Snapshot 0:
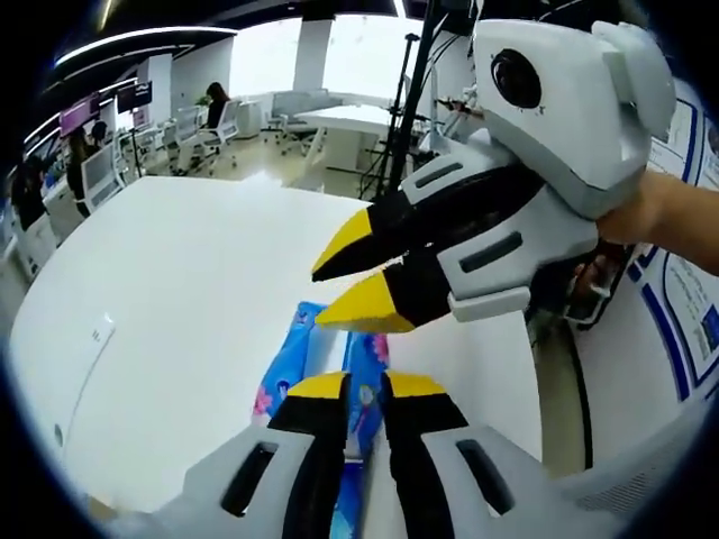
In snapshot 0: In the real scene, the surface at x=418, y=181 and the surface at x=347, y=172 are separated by 110.7 inches, point to point.
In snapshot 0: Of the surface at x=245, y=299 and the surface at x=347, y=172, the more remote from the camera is the surface at x=347, y=172.
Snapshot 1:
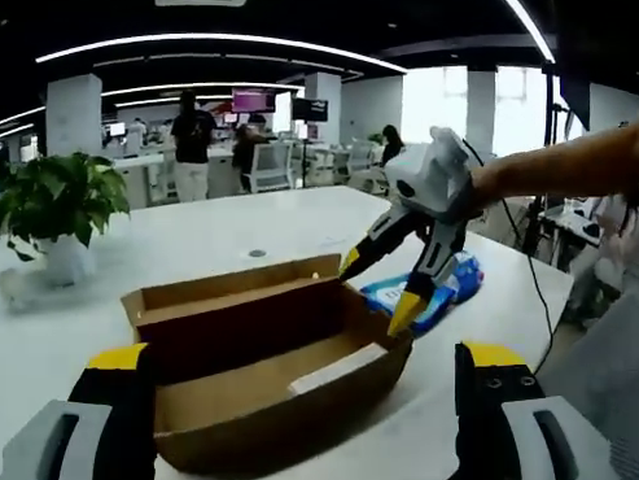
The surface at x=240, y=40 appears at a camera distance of 152.8 inches.
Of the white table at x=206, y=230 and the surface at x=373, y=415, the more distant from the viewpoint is the white table at x=206, y=230.
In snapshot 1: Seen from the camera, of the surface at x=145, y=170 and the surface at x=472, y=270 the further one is the surface at x=145, y=170.
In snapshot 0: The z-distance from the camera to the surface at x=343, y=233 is 4.9 inches.
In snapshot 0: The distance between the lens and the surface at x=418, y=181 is 4.5 inches.
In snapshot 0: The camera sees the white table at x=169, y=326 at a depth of 8.3 inches.
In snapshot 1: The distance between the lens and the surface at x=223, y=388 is 11.5 inches.
